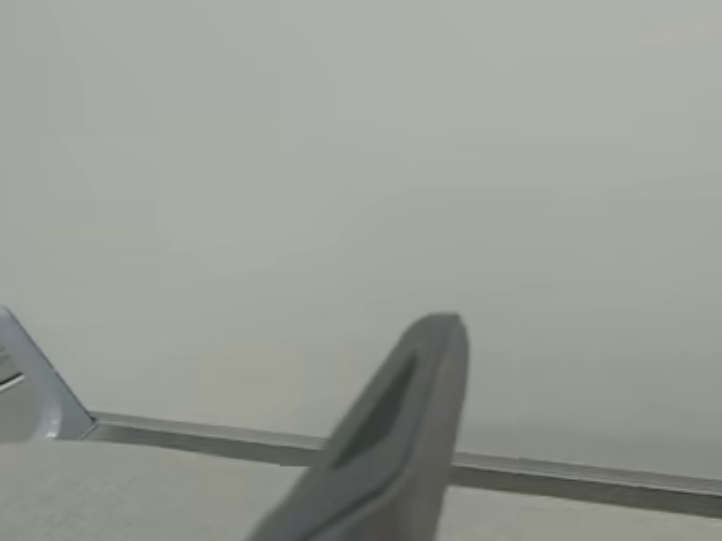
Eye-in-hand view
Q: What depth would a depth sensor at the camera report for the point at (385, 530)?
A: 8.4 cm
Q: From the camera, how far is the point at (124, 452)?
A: 59.6 cm
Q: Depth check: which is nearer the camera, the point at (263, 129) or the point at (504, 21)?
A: the point at (504, 21)
